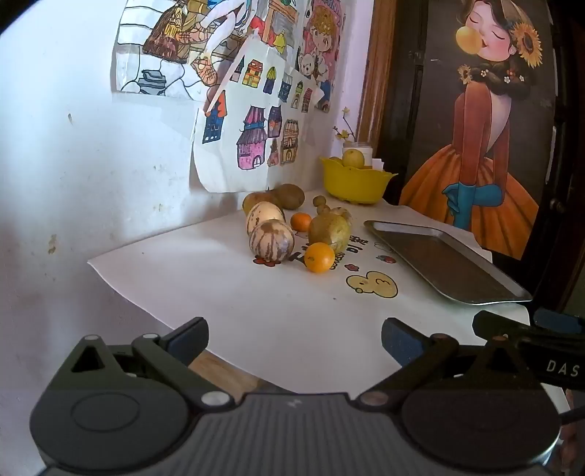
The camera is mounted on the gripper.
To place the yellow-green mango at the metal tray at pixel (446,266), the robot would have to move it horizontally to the right in the image.
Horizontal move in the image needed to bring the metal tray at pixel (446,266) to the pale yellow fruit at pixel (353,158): left.
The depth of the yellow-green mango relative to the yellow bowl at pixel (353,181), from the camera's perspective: closer.
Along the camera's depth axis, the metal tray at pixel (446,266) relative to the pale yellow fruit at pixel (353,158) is closer.
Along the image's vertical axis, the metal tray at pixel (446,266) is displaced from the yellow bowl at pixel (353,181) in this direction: down.
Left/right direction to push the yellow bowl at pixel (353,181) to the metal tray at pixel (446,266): right.
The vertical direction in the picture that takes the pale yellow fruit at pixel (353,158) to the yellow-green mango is down.
